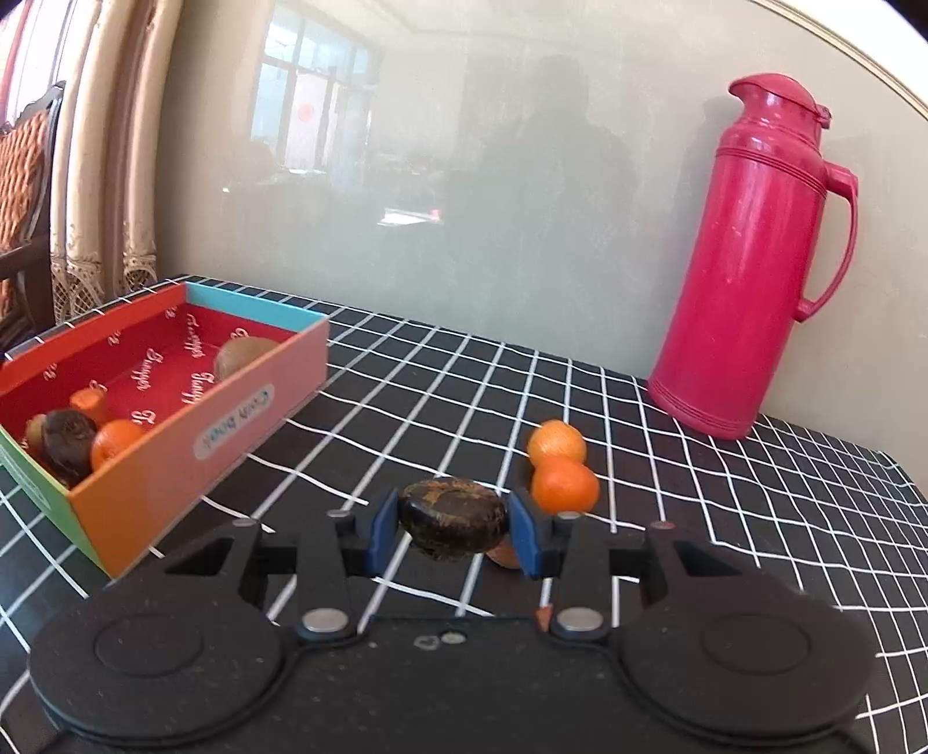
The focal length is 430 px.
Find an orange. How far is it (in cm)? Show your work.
Pixel: (562, 482)
Opposite edges: (531, 485), (599, 485)
Apparent span = 599 - 531 = 68 px
True span ≈ 3.9 cm
Distance = focal length * true span / apparent span = 430 * 3.9 / 68 = 24.7 cm
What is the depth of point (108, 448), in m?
0.167
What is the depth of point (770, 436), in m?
0.391
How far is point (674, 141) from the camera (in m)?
0.371
